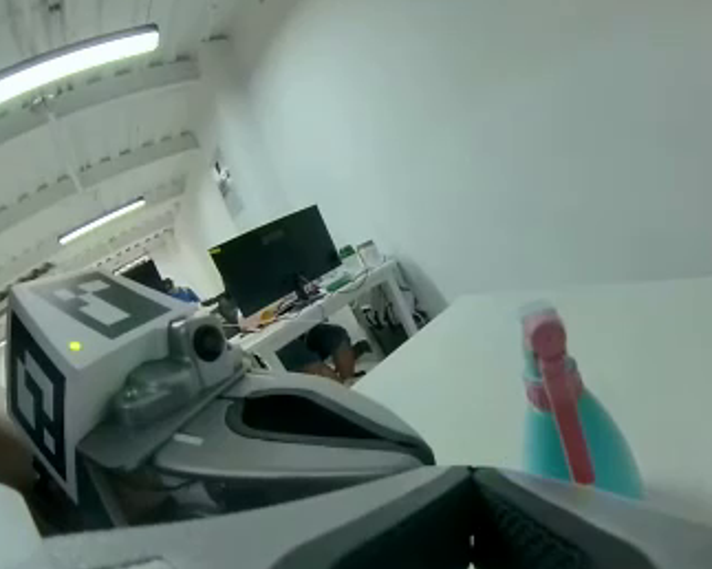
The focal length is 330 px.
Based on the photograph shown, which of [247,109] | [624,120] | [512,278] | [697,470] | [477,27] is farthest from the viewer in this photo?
[247,109]

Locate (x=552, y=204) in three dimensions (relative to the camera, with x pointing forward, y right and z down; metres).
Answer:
(1.138, 0.747, -0.333)

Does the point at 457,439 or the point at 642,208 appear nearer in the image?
the point at 457,439

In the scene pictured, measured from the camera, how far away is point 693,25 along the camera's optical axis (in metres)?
0.499

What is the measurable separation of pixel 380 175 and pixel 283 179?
1071mm

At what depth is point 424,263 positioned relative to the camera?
1.848 metres

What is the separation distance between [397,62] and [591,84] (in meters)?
0.894

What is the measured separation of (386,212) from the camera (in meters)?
1.896

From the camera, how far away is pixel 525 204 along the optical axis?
123.0 cm

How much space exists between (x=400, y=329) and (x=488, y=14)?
161.6 cm

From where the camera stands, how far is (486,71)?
3.674 ft

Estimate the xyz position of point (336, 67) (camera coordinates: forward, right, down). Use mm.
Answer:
(1719, -170, -1167)

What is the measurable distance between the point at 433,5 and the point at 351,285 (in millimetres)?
1320

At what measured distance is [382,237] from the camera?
6.624ft

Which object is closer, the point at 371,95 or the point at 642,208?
the point at 642,208

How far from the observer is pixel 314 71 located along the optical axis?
1.861 m

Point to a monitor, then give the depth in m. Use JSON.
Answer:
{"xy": [267, 259], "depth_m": 1.722}

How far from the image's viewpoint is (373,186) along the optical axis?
1889 mm
